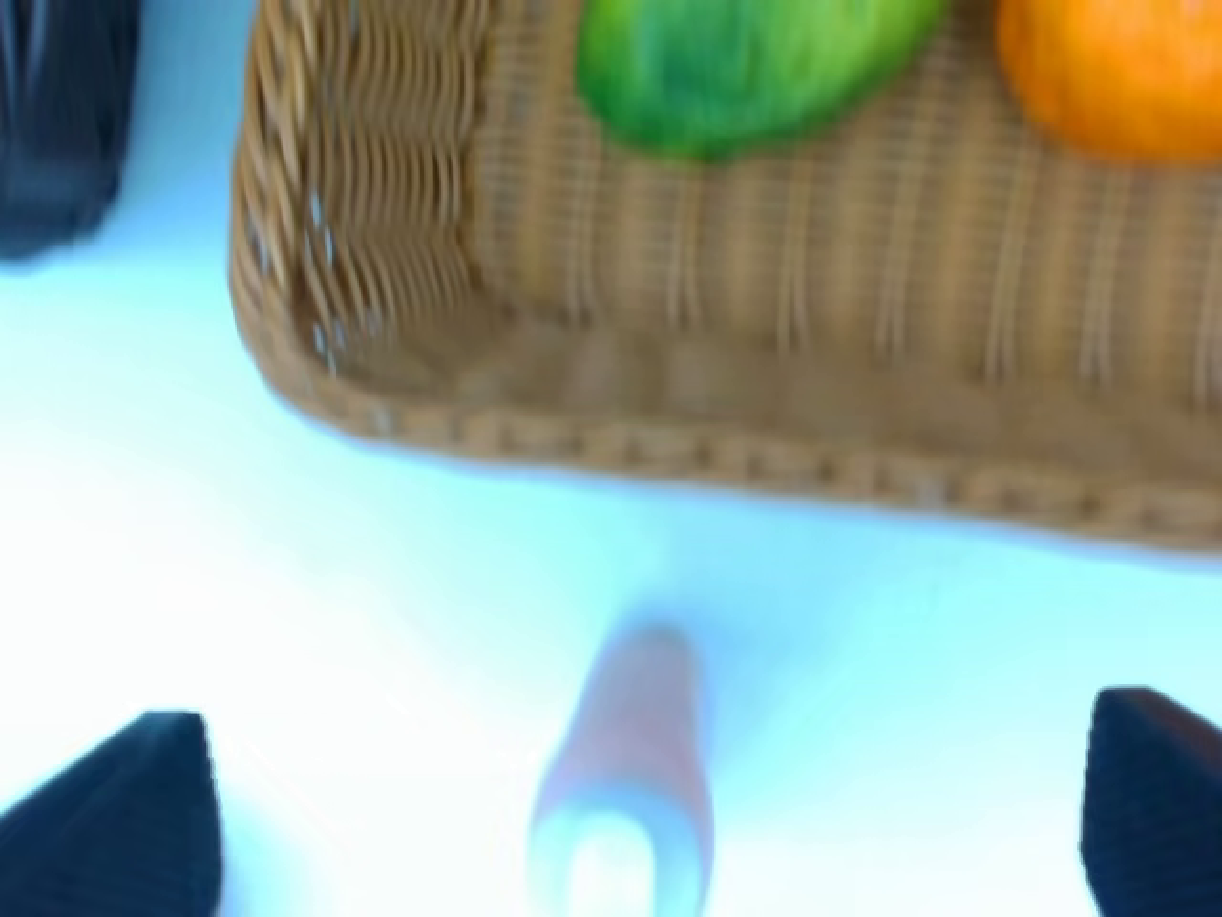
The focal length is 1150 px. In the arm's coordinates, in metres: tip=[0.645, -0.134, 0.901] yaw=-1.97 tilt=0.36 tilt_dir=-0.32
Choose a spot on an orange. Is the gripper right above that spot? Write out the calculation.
Orange: pixel (1117, 77)
Going straight down, the gripper lands at: (645, 569)
Error right in the image ≈ 0.089 m
Error up in the image ≈ 0.101 m
Image right, in the arm's axes = (cos(yaw), sin(yaw)) = (cos(-1.97), sin(-1.97)) = (-0.389, -0.921)
Image up, in the arm's axes = (-sin(yaw), cos(yaw)) = (0.921, -0.389)
Move = error right * image right + error up * image up = 0.089 * (-0.389, -0.921) + 0.101 * (0.921, -0.389) = (0.058, -0.121) m
Goal = tip + move = (0.645, -0.134) + (0.058, -0.121) = (0.703, -0.255) m
Length of the move = sqrt(0.058^2 + (-0.121)^2) = 0.134 m
Lined up (within 0.02 m)? 0.134 >= 0.02, so no
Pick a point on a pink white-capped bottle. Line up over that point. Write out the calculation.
Pink white-capped bottle: pixel (621, 826)
Going straight down, the gripper lands at: (645, 569)
Error right in the image ≈ -0.005 m
Error up in the image ≈ -0.027 m
Image right, in the arm's axes = (cos(yaw), sin(yaw)) = (cos(-1.97), sin(-1.97)) = (-0.389, -0.921)
Image up, in the arm's axes = (-sin(yaw), cos(yaw)) = (0.921, -0.389)
Move = error right * image right + error up * image up = -0.005 * (-0.389, -0.921) + (-0.027) * (0.921, -0.389) = (-0.023, 0.015) m
Goal = tip + move = (0.645, -0.134) + (-0.023, 0.015) = (0.622, -0.119) m
Length of the move = sqrt((-0.023)^2 + 0.015^2) = 0.027 m
Lined up to begin with (within 0.02 m)? 0.027 >= 0.02, so no
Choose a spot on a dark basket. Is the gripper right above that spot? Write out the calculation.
Dark basket: pixel (65, 48)
Going straight down, the gripper lands at: (645, 569)
Error right in the image ≈ -0.118 m
Error up in the image ≈ 0.112 m
Image right, in the arm's axes = (cos(yaw), sin(yaw)) = (cos(-1.97), sin(-1.97)) = (-0.389, -0.921)
Image up, in the arm's axes = (-sin(yaw), cos(yaw)) = (0.921, -0.389)
Move = error right * image right + error up * image up = -0.118 * (-0.389, -0.921) + 0.112 * (0.921, -0.389) = (0.149, 0.065) m
Goal = tip + move = (0.645, -0.134) + (0.149, 0.065) = (0.794, -0.069) m
Length of the move = sqrt(0.149^2 + 0.065^2) = 0.163 m
Lined up (within 0.02 m)? 0.163 >= 0.02, so no
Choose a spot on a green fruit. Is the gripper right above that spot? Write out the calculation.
Green fruit: pixel (684, 77)
Going straight down, the gripper lands at: (645, 569)
Error right in the image ≈ 0.007 m
Error up in the image ≈ 0.102 m
Image right, in the arm's axes = (cos(yaw), sin(yaw)) = (cos(-1.97), sin(-1.97)) = (-0.389, -0.921)
Image up, in the arm's axes = (-sin(yaw), cos(yaw)) = (0.921, -0.389)
Move = error right * image right + error up * image up = 0.007 * (-0.389, -0.921) + 0.102 * (0.921, -0.389) = (0.091, -0.046) m
Goal = tip + move = (0.645, -0.134) + (0.091, -0.046) = (0.736, -0.180) m
Length of the move = sqrt(0.091^2 + (-0.046)^2) = 0.102 m
Lined up (within 0.02 m)? 0.102 >= 0.02, so no
